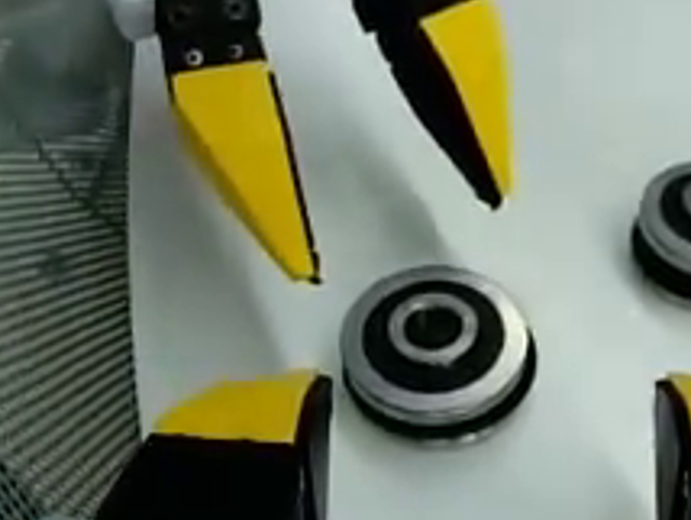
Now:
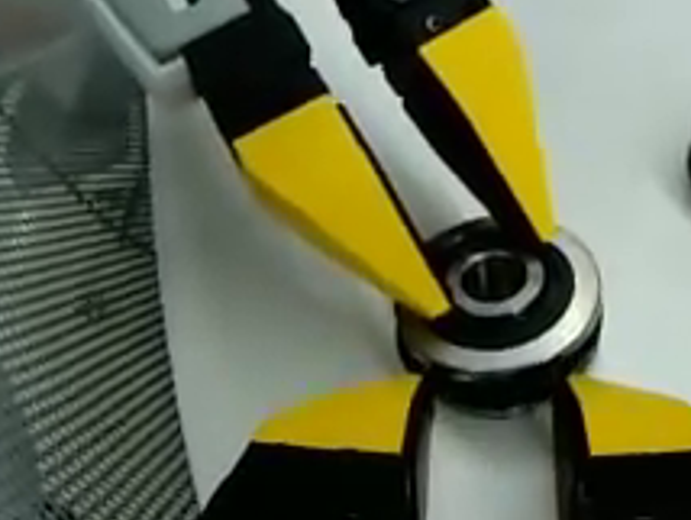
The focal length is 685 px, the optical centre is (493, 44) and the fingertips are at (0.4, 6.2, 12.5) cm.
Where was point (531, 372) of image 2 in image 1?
[458, 422]
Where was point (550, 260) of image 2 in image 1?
[485, 316]
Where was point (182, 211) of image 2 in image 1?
[157, 184]
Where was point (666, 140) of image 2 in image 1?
[615, 205]
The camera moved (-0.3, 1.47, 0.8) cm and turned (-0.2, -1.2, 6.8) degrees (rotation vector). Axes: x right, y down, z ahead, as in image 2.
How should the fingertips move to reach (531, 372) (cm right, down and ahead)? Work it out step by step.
Same point in image 1: (458, 422)
Lens distortion: too large to triangulate
Depth by eye ≈ 11.6 cm
Right of the camera ≈ 0.7 cm
Down from the camera ≈ 6.0 cm
Offset = (right, down, depth) - fingertips = (0.7, 6.0, 11.6) - (0.4, 6.2, 12.5) = (0.3, -0.2, -0.9) cm
Between the fingers? yes
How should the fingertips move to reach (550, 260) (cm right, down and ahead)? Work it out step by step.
Same point in image 1: (485, 316)
Lens distortion: too large to triangulate
Depth by eye ≈ 13.3 cm
Right of the camera = (x - centre x) * depth / focal length = (550 - 493) * 13.3 / 685 = 1.1 cm
Down from the camera = (y - centre y) * depth / focal length = (260 - 44) * 13.3 / 685 = 4.2 cm
Offset = (right, down, depth) - fingertips = (1.1, 4.2, 13.3) - (0.4, 6.2, 12.5) = (0.7, -2.0, 0.8) cm
Between the fingers? no
